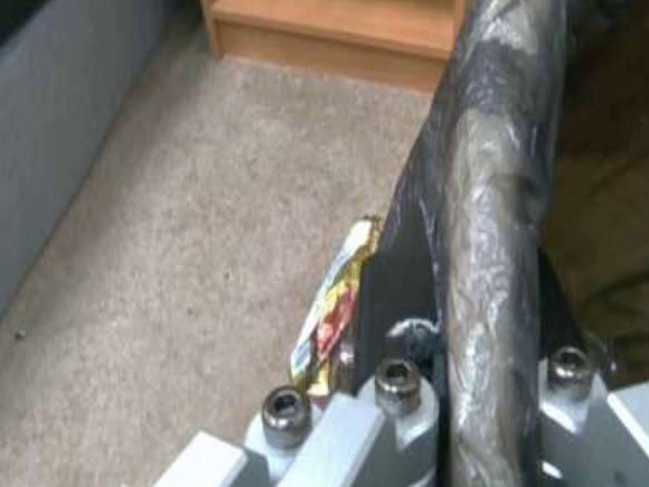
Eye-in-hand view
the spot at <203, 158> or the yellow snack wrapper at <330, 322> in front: yellow snack wrapper at <330, 322>
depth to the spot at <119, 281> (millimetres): 663
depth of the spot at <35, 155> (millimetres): 662
